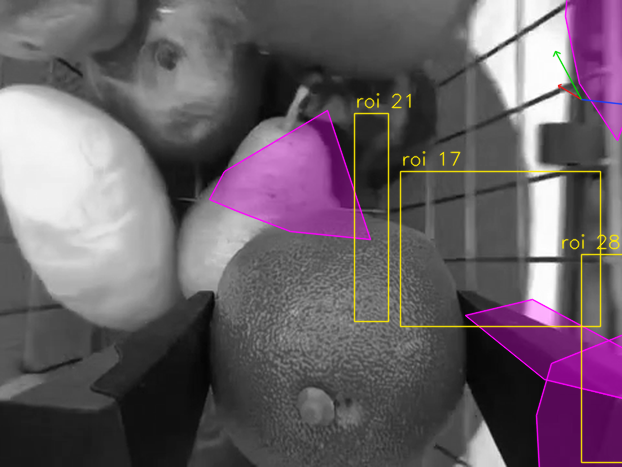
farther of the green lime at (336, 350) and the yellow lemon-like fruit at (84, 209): the yellow lemon-like fruit
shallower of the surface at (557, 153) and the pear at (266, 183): the pear at (266, 183)
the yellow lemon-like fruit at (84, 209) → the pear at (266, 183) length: 6.6 centimetres
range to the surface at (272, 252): 9.4 centimetres
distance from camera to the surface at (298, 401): 8.0 centimetres
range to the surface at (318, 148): 16.0 centimetres
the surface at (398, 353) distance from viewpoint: 8.2 centimetres
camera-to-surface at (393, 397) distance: 8.1 centimetres
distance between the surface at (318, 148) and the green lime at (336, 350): 9.7 centimetres
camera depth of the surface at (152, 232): 16.4 centimetres
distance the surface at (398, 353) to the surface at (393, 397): 0.8 centimetres
